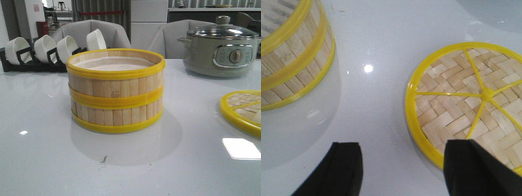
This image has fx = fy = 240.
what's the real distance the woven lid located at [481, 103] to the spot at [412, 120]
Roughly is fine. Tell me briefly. 4 inches or so.
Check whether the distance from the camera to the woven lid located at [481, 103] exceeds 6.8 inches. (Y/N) Y.
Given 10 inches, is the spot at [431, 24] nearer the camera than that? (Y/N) N.
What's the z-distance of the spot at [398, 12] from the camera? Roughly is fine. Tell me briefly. Roughly 18 inches.
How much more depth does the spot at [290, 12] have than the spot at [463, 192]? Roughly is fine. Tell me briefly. Estimated 9 inches.
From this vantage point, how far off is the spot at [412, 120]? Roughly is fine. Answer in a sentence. I'd estimate 13 inches.
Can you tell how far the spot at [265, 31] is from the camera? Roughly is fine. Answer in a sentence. That's 12 inches.
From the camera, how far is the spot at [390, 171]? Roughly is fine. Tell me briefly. 13 inches or so.
